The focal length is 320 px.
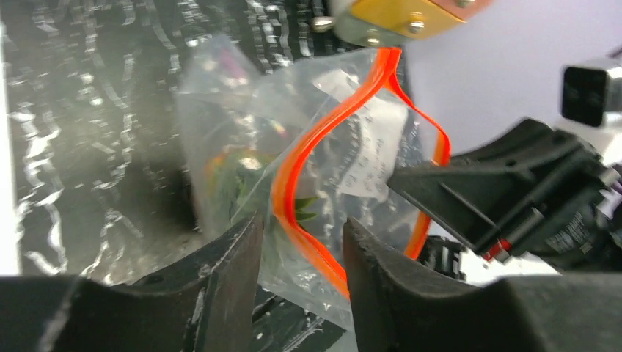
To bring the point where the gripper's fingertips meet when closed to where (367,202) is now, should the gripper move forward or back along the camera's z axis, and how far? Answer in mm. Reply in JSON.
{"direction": "forward", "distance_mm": 75}

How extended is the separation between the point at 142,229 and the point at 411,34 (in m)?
0.503

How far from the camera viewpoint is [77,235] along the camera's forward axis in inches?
11.19

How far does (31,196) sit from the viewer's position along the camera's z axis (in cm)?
26.3

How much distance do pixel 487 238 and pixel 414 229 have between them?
0.166 ft

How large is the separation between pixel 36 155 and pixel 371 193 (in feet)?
0.922

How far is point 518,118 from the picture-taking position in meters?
0.664

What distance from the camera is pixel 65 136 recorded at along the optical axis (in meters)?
0.282

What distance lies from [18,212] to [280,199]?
0.244 m

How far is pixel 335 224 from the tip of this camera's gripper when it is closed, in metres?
0.060

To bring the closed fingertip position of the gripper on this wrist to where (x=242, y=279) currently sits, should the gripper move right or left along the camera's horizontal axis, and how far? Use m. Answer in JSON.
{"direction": "left", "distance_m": 0.017}

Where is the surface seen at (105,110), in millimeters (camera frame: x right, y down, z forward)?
(-195, -67, 305)

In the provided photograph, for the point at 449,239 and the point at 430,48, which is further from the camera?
the point at 430,48

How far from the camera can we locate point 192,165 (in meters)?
0.365

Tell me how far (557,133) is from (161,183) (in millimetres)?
351

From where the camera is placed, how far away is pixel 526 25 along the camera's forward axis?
617mm

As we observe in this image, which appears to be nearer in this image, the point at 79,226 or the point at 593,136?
the point at 593,136

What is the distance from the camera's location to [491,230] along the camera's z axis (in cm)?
22.3

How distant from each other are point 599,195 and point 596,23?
55.4cm

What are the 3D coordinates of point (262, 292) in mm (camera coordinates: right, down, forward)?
(-58, 153, 423)

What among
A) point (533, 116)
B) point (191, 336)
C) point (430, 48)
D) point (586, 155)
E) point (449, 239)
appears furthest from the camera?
point (430, 48)

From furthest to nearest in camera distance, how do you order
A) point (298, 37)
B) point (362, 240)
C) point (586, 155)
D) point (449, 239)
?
point (449, 239) → point (298, 37) → point (586, 155) → point (362, 240)

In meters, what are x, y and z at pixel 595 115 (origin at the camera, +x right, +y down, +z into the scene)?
(0.203, -0.045, 0.219)

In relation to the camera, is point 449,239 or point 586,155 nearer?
point 586,155

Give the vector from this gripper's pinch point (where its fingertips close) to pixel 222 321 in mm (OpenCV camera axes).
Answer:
(-18, 16, -72)

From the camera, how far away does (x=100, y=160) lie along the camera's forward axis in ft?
0.985

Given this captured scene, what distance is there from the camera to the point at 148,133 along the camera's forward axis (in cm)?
33.3
